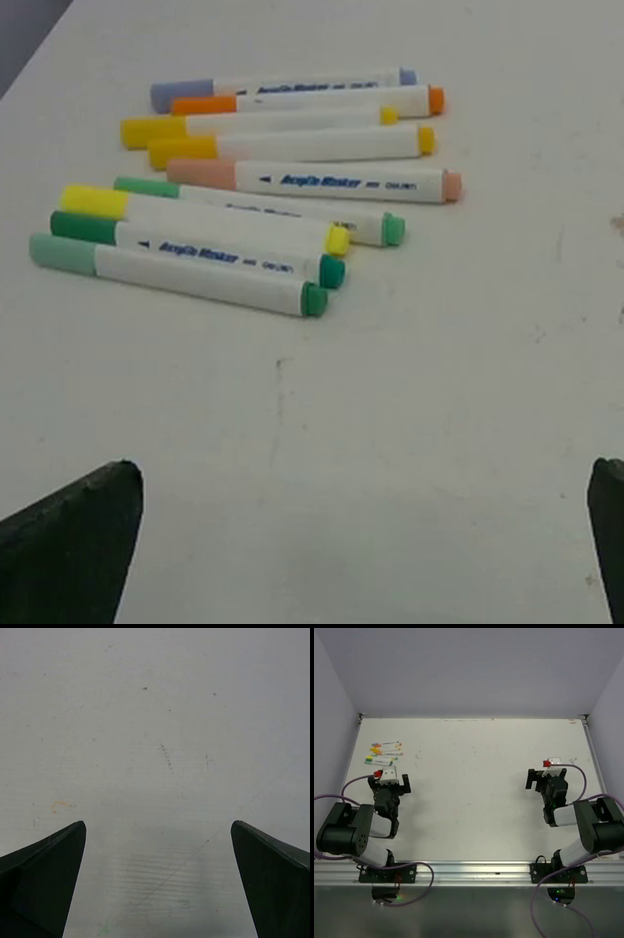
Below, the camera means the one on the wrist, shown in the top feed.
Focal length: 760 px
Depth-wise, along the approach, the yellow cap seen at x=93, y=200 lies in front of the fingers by 16.8 cm.
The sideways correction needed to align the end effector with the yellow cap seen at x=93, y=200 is 12.2 cm to the left.
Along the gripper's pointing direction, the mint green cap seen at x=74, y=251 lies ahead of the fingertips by 14.3 cm.
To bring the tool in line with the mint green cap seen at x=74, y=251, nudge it left.
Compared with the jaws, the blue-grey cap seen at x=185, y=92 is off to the left.
